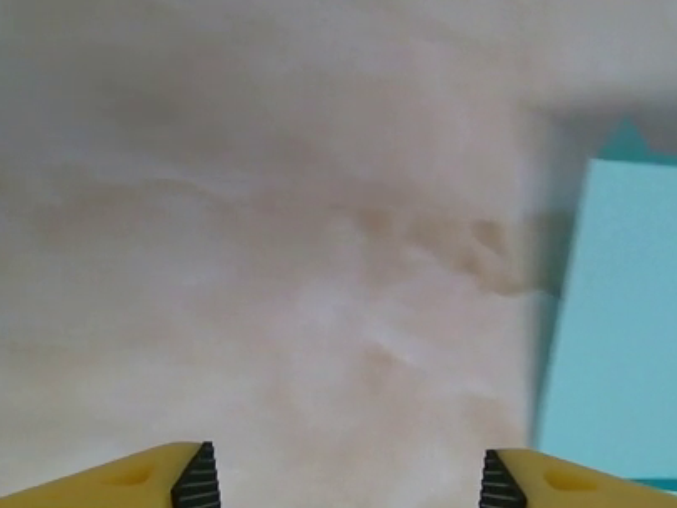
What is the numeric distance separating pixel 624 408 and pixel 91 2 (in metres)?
0.180

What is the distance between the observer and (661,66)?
0.683 ft

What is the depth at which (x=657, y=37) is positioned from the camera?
207 millimetres

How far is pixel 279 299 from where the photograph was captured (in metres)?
0.162

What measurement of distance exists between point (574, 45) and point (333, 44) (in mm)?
78

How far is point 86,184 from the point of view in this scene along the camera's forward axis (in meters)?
0.143

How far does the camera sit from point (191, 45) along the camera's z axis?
0.149 m

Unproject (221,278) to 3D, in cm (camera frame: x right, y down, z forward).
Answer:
(-2.8, 0.6, 15.6)

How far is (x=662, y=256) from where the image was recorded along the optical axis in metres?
0.181

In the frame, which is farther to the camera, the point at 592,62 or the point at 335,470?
the point at 592,62

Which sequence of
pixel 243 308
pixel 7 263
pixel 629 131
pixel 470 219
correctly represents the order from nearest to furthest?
pixel 7 263 < pixel 243 308 < pixel 470 219 < pixel 629 131

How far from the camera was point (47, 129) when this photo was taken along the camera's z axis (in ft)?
0.456

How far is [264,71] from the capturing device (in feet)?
0.514

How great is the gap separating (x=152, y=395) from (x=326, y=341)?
44mm

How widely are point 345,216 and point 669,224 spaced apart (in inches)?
3.53

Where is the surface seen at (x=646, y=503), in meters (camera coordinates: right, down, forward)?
(0.034, 0.028, 0.073)

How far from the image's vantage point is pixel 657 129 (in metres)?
0.209

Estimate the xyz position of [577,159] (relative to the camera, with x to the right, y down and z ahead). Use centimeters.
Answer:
(7.2, -2.9, 19.7)

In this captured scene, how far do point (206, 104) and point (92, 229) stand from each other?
0.038m

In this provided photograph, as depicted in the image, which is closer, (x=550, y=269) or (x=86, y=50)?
(x=86, y=50)

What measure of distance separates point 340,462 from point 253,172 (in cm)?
7.8

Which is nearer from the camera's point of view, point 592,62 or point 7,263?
point 7,263

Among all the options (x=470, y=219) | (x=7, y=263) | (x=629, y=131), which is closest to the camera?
(x=7, y=263)
